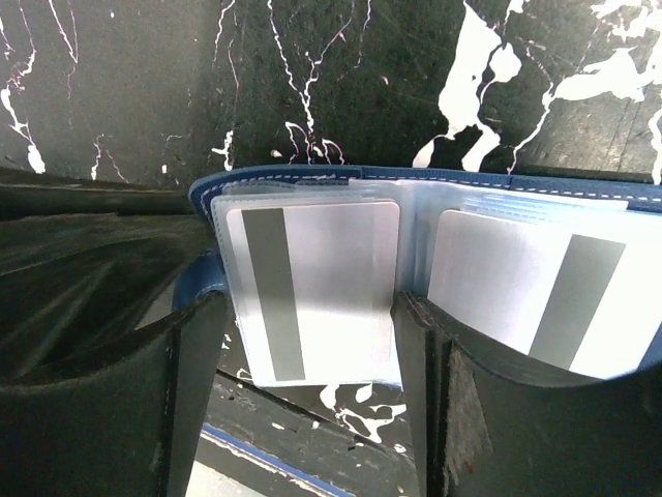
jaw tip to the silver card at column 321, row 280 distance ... 0.5 inches
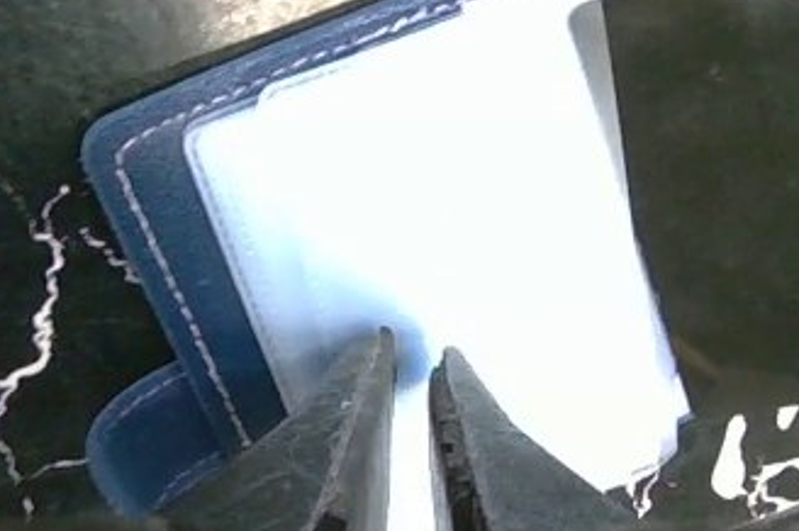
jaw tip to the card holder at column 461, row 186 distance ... 1.1 inches
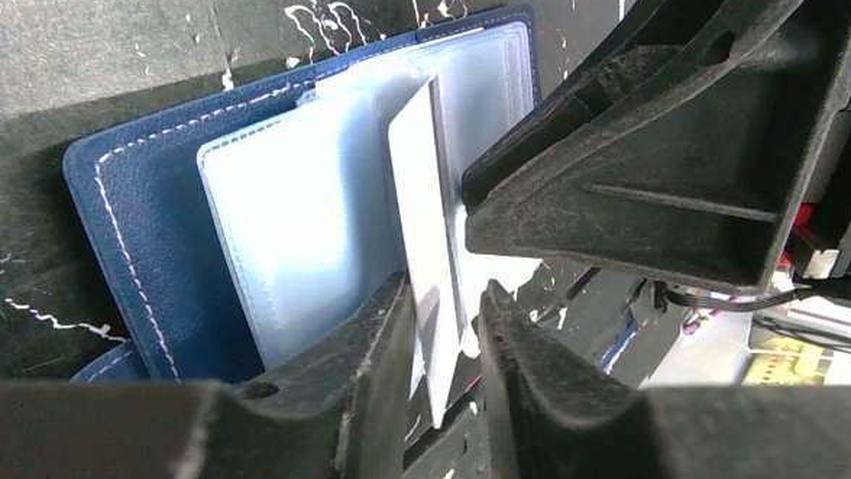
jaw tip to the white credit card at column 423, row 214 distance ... 0.9 inches
